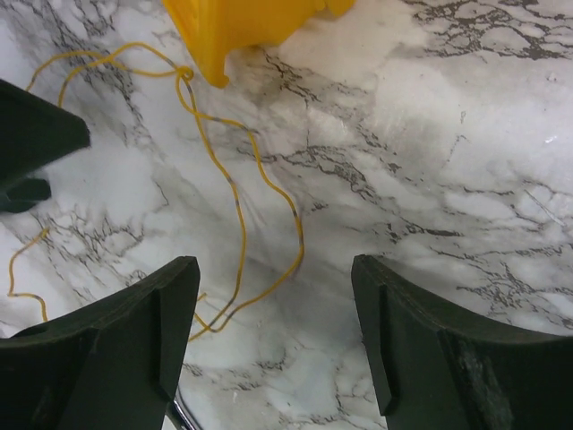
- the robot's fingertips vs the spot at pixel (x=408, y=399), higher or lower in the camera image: Higher
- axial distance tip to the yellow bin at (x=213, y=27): 0.033 metres
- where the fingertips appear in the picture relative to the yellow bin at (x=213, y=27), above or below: Below
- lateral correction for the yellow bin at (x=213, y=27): Left
